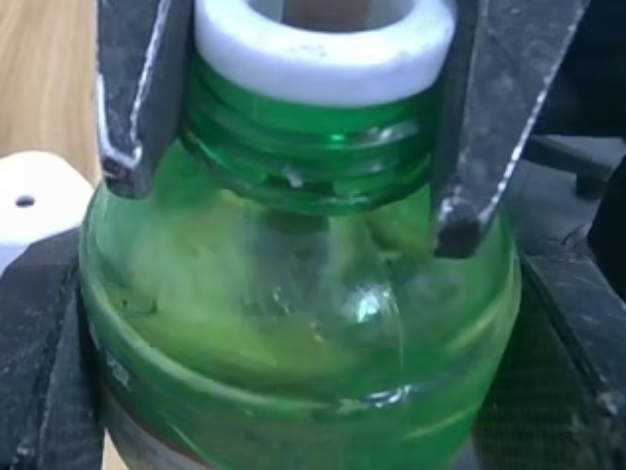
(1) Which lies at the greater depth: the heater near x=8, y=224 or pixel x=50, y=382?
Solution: The heater near x=8, y=224
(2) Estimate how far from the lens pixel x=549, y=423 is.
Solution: Approx. 7.2 centimeters
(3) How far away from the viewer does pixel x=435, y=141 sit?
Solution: Approx. 6.3 centimeters
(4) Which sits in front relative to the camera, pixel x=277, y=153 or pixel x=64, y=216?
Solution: Pixel x=277, y=153
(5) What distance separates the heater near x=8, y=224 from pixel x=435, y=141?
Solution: Approx. 27.1 centimeters
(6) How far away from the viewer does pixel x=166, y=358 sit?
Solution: Approx. 6.6 centimeters
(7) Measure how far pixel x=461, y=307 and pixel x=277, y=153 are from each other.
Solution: Approx. 2.2 centimeters
